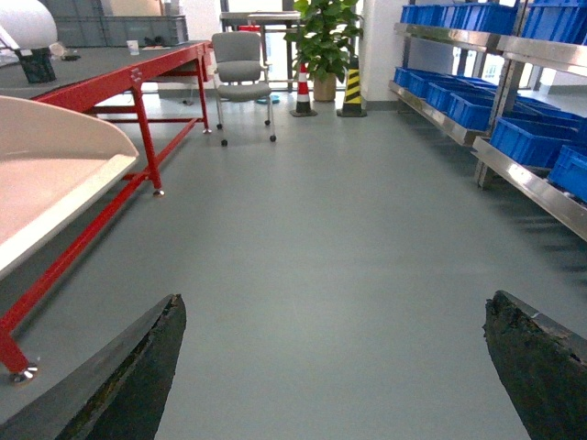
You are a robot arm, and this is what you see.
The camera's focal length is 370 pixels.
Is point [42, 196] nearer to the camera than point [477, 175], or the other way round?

point [42, 196]

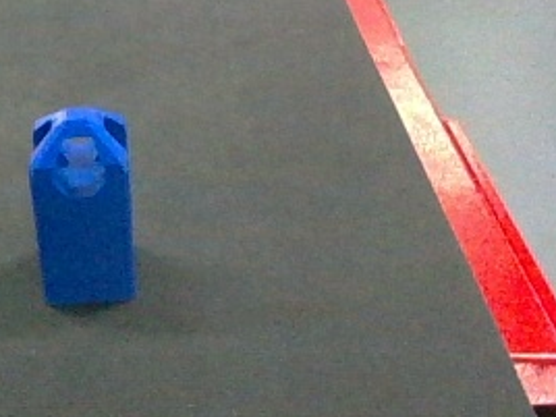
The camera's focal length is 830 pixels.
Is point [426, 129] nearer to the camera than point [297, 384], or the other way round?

point [297, 384]

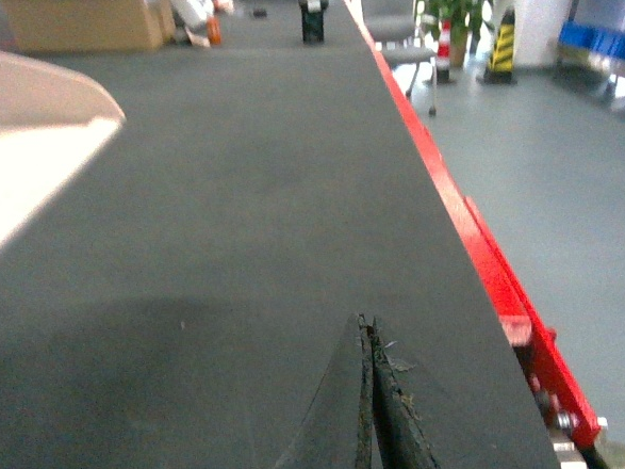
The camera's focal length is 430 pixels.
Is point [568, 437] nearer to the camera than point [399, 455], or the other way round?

point [399, 455]

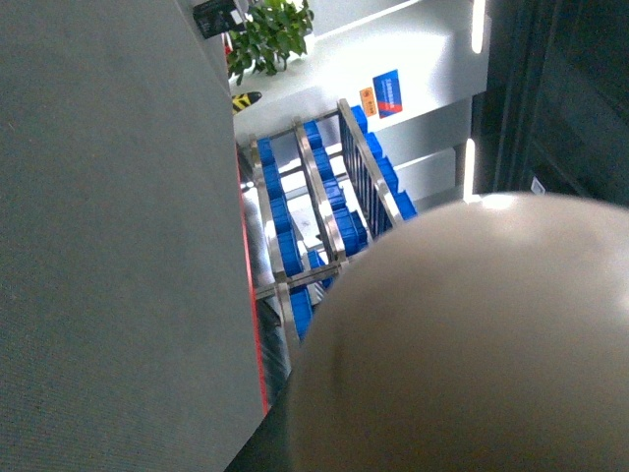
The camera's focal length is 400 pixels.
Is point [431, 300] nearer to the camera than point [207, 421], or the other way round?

point [431, 300]

